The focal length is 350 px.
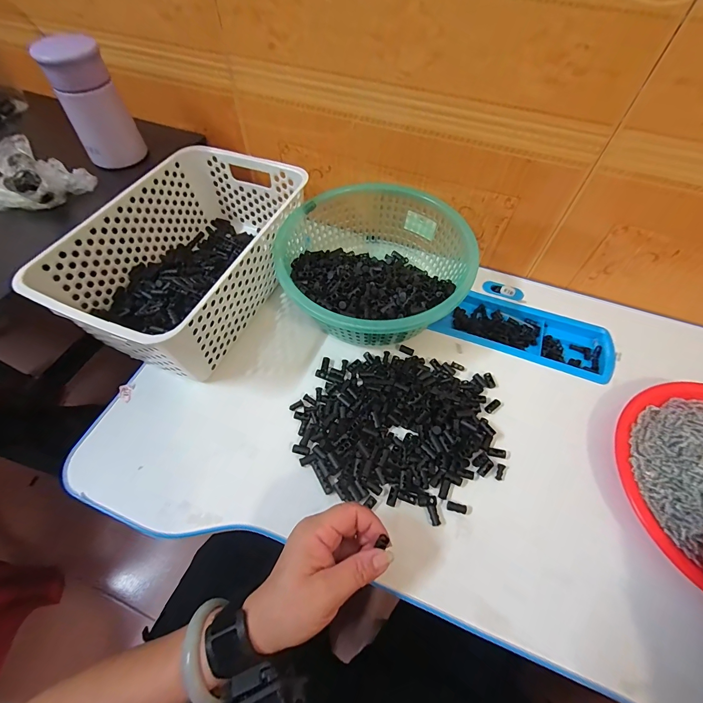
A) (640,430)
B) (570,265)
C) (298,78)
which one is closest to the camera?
(640,430)

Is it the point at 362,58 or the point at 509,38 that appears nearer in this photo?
the point at 509,38

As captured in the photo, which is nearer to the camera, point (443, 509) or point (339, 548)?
point (339, 548)

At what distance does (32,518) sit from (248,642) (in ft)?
3.690

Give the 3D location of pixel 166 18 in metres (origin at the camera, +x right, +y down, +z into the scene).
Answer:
(-0.235, -0.424, 0.446)

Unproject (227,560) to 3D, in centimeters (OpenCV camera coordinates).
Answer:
(-18.1, 30.5, 51.0)

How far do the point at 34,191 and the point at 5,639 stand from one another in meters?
0.959

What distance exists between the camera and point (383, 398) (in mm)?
390

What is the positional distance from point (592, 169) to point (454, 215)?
150 mm

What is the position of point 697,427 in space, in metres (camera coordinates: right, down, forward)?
(0.380, 0.083, 0.384)

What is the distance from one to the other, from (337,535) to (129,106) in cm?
60.9

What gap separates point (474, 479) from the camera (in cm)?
36.2

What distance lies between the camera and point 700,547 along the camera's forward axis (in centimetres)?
32.1

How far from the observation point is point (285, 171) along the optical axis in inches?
18.72

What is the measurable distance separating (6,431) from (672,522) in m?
0.865

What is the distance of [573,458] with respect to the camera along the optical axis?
14.63 inches

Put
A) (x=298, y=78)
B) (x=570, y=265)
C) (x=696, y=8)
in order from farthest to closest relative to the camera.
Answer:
(x=570, y=265)
(x=298, y=78)
(x=696, y=8)

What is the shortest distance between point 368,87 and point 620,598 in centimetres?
57.5

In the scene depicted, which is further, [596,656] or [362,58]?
[362,58]

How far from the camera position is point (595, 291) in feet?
1.633

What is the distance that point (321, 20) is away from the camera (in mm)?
377

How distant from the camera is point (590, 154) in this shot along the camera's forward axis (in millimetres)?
376

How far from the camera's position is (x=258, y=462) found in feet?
1.208
